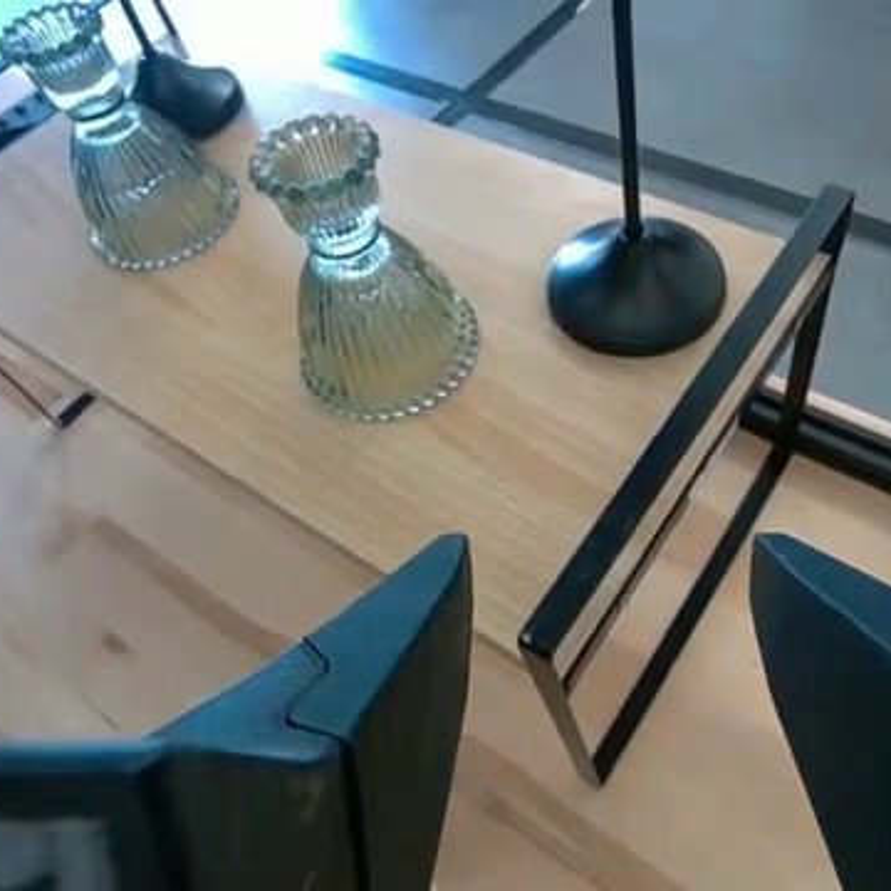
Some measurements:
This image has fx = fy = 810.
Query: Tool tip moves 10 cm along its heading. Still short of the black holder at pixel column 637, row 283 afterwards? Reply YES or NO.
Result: YES
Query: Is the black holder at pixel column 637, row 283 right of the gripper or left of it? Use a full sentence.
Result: Horizontally, the black holder at pixel column 637, row 283 is offset from the gripper to the right.
